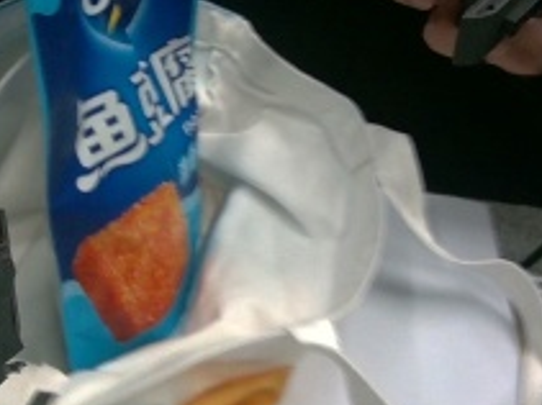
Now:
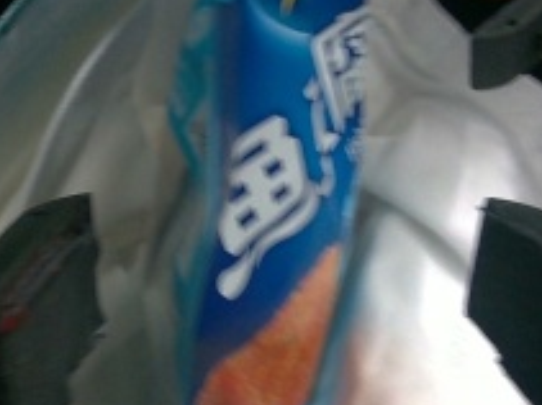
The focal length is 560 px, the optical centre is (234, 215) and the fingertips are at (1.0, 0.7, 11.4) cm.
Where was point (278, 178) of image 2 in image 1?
[116, 126]
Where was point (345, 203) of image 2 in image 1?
[181, 159]
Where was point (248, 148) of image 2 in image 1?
[92, 107]
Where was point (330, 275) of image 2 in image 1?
[168, 204]
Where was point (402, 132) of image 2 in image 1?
[247, 130]
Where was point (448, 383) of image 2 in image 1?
[261, 281]
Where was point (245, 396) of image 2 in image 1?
[111, 276]
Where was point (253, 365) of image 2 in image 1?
[113, 251]
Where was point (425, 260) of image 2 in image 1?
[262, 214]
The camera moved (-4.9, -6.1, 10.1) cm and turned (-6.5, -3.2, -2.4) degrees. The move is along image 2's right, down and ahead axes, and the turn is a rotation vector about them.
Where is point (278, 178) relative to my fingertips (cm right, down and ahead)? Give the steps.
Same point in image 1: (116, 126)
Lens distortion: small
Without the rotation = (116, 126) rotated by (6.5, 3.2, 2.4) degrees = (151, 56)
Disparity in x = 151 - 278 = -127 px
Pixels from centre = 151 - 234 = -83 px
Depth = (focal length * move right - pixels from centre * move ahead) / disparity = (560 * (-4.9) - (-83) * 10.1) / (-127) = (-2744 - (-838.3)) / (-127) = -1905.7 / (-127) = 15.0 cm
Right of the camera = (x - centre x) * depth / focal length = (278 - 234) * 15.0 / 560 = 1.2 cm
Down from the camera = (y - centre y) * depth / focal length = (178 - 215) * 15.0 / 560 = -1.0 cm
Offset = (right, down, depth) - fingertips = (1.2, -1.0, 15.0) - (1.0, 0.7, 11.4) = (0.2, -1.7, 3.6) cm
Between the fingers? no
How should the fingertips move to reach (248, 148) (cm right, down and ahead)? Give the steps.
Same point in image 1: (92, 107)
Lens distortion: small
Without the rotation = (92, 107) rotated by (6.5, 3.2, 2.4) degrees = (127, 36)
Disparity in x = 127 - 248 = -121 px
Pixels from centre = 127 - 234 = -107 px
Depth = (focal length * move right - pixels from centre * move ahead) / disparity = (560 * (-4.9) - (-107) * 10.1) / (-121) = (-2744 - (-1080.7)) / (-121) = -1663.3 / (-121) = 13.7 cm
Right of the camera = (x - centre x) * depth / focal length = (248 - 234) * 13.7 / 560 = 0.3 cm
Down from the camera = (y - centre y) * depth / focal length = (148 - 215) * 13.7 / 560 = -1.6 cm
Offset = (right, down, depth) - fingertips = (0.3, -1.6, 13.7) - (1.0, 0.7, 11.4) = (-0.7, -2.3, 2.3) cm
Between the fingers? no
